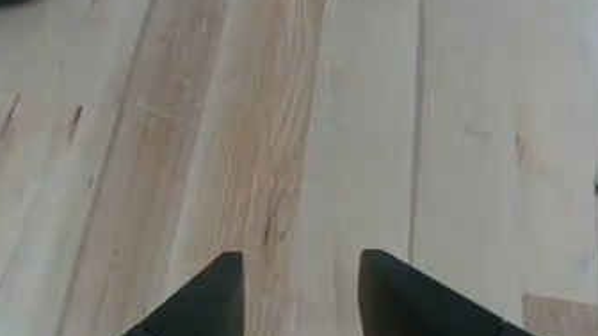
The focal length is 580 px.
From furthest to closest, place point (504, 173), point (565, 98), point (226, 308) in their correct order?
1. point (565, 98)
2. point (504, 173)
3. point (226, 308)

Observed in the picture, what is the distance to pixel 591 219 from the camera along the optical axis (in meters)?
0.24

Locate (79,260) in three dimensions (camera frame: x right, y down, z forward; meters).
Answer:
(-0.080, 0.034, 0.204)

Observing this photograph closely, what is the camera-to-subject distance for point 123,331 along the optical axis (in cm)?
19.6

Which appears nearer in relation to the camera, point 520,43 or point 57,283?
point 57,283

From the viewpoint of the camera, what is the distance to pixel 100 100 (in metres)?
0.23

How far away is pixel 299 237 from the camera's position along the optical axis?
219mm

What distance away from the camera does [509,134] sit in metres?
0.25

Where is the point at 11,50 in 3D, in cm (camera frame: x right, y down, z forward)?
(-12.4, -5.0, 23.8)

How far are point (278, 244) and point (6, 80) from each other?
132 millimetres

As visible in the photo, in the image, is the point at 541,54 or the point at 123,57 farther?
the point at 541,54

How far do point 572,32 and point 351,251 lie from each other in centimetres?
15.6

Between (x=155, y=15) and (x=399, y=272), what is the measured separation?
0.653ft

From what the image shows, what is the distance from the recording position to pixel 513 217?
235mm

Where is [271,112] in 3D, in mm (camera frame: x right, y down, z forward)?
(-12, -23, 241)

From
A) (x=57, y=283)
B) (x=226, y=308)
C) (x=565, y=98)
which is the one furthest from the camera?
(x=565, y=98)

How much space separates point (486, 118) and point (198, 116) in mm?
123

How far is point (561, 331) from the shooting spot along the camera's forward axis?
21.7 cm

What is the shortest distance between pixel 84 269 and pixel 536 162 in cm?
18.5

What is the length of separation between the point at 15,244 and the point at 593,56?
26.2cm

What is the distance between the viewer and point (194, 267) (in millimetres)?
209

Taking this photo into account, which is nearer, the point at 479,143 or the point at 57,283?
the point at 57,283

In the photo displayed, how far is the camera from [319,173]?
232 millimetres
